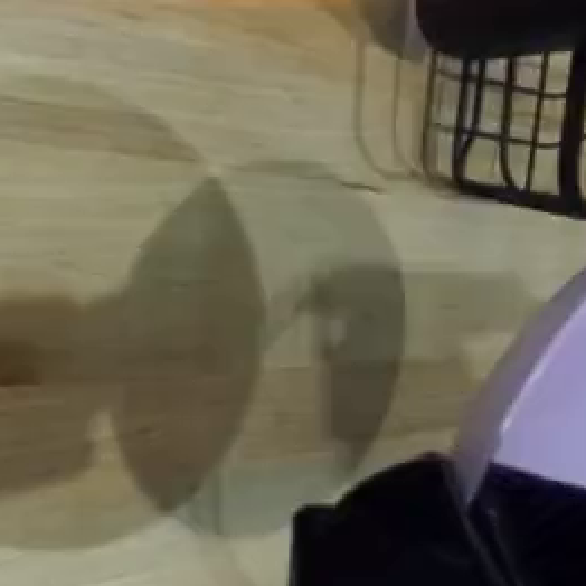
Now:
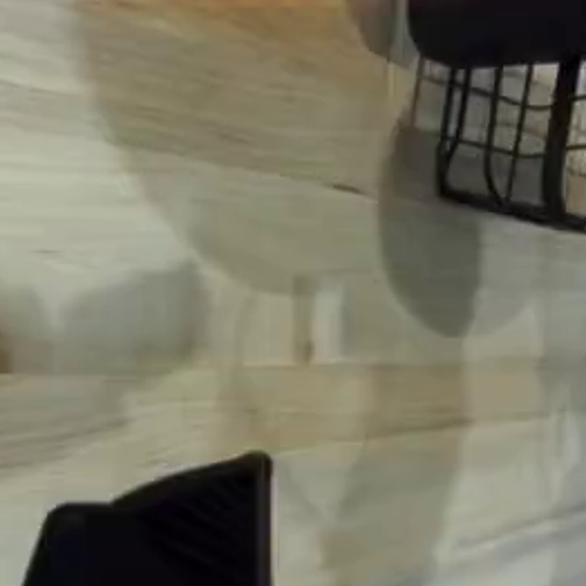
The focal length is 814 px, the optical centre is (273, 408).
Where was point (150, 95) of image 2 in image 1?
[161, 104]
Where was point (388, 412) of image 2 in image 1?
[412, 409]
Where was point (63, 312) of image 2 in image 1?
[82, 321]
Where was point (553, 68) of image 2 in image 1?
[567, 55]
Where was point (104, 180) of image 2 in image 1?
[118, 190]
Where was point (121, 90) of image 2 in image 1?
[132, 101]
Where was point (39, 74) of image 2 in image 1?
[50, 90]
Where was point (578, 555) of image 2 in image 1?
out of view
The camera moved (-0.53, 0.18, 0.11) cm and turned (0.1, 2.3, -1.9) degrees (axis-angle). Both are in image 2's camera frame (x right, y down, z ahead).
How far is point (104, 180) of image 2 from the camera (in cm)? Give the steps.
Match in image 1: (118, 190)
Lens distortion: small
With the camera's turn undone = (118, 190) rotated by (-0.1, -2.3, 1.9) degrees = (91, 184)
Disparity in x = 91 - 104 = -13 px
Pixels from centre = 91 - 273 = -182 px
Depth = (focal length × move right - pixels from centre × move ahead) / disparity = (814 × (-0.53) - (-182) × 0.11) / (-13) = (-431.42 - (-20.02)) / (-13) = -411.4 / (-13) = 31.6 cm
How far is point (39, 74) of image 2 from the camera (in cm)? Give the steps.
Match in image 1: (50, 90)
Lens distortion: small
With the camera's turn undone = (50, 90) rotated by (-0.1, -2.3, 1.9) degrees = (25, 80)
Disparity in x = 25 - 39 = -14 px
Pixels from centre = 25 - 273 = -248 px
Depth = (focal length × move right - pixels from centre × move ahead) / disparity = (814 × (-0.53) - (-248) × 0.11) / (-14) = (-431.42 - (-27.28)) / (-14) = -404.14 / (-14) = 28.9 cm
